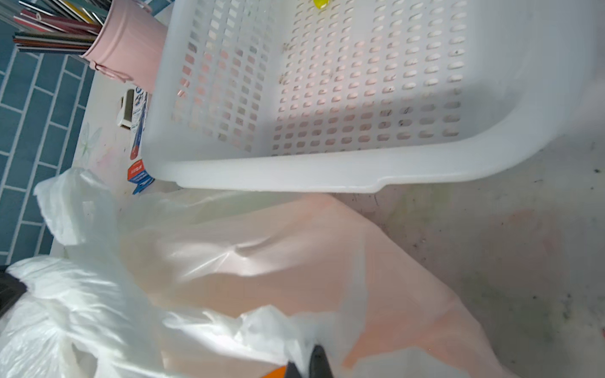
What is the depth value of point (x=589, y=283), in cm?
14.8 centimeters
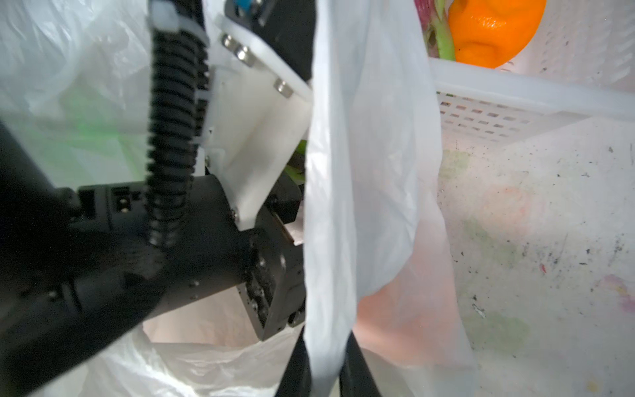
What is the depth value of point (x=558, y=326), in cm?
17.5 centimeters
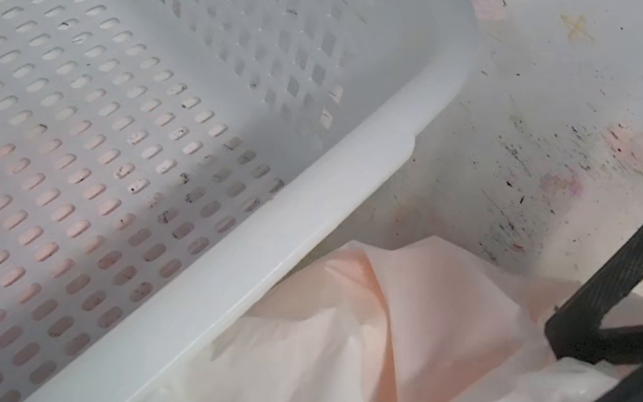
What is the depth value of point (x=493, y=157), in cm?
31.6 centimeters
